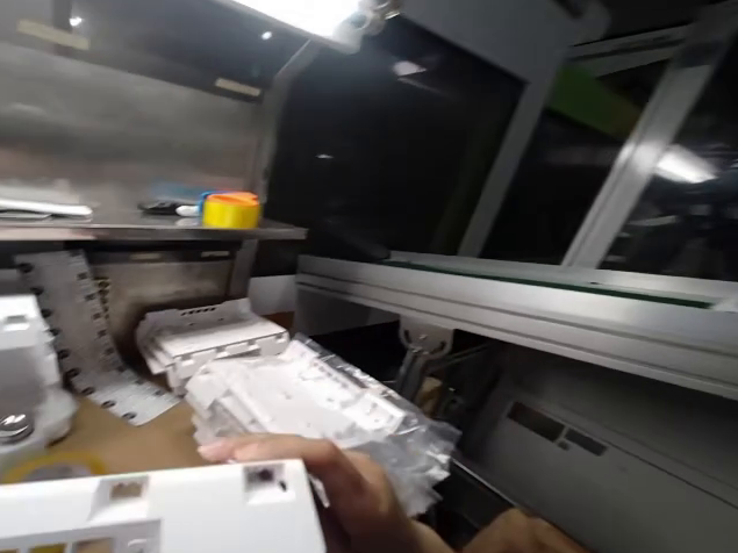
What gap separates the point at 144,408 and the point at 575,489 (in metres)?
1.189

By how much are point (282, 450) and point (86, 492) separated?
0.298 feet

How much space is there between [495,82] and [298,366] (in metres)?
1.322

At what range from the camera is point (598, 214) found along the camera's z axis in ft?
3.080

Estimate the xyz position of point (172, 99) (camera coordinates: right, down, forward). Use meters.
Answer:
(-0.313, -0.382, 0.513)

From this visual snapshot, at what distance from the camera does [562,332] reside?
2.017ft

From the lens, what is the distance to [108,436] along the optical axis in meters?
0.452

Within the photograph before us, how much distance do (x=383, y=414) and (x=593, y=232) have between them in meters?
0.750

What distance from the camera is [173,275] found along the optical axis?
26.04 inches

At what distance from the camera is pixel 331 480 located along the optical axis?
0.620ft

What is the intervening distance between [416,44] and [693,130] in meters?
0.885

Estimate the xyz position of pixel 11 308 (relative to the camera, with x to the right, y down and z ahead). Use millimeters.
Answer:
(-402, 51, 326)

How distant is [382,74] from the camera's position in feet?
4.411

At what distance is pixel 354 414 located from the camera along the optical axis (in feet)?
1.514

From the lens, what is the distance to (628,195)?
905mm

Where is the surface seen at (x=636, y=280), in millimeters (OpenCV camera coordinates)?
(534, 8, 943)

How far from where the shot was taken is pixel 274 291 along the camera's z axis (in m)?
0.995

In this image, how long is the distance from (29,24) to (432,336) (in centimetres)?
86.3
